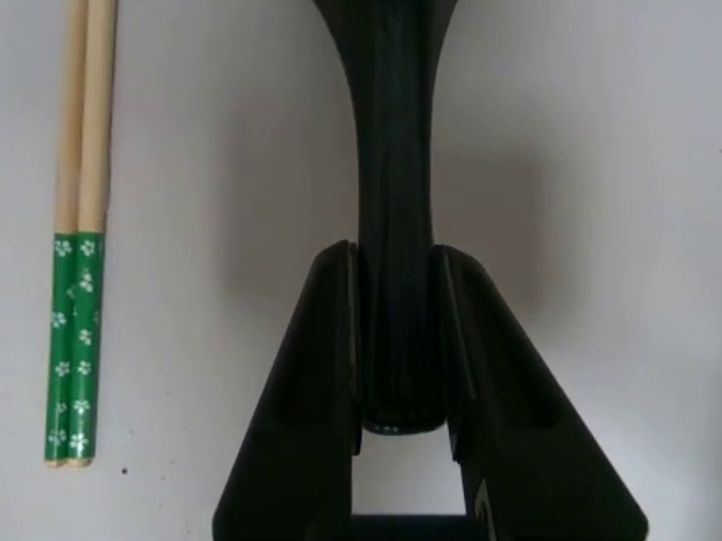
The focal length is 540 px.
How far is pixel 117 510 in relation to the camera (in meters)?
0.188

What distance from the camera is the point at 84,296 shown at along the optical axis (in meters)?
0.174

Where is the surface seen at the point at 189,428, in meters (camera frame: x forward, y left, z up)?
(0.183, 0.059, -0.054)

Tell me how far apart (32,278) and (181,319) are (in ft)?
0.177

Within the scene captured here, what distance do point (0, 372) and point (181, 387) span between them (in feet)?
0.214

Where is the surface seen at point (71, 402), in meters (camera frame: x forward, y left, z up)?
(0.176, 0.096, -0.044)

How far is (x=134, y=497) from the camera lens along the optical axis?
0.187 metres

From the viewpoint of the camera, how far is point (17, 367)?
0.606 ft

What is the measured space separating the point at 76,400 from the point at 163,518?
0.171 ft

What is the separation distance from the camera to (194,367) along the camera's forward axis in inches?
7.09

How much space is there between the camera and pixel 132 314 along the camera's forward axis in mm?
180

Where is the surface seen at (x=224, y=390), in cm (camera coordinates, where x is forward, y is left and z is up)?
(18.1, 4.6, -4.1)

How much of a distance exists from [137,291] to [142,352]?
0.021 meters

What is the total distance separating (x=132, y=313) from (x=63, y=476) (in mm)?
66

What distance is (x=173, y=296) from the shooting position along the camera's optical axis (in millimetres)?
178

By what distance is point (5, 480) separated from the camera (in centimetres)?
18.9

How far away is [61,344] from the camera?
0.175 m

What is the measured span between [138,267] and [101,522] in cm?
9.4
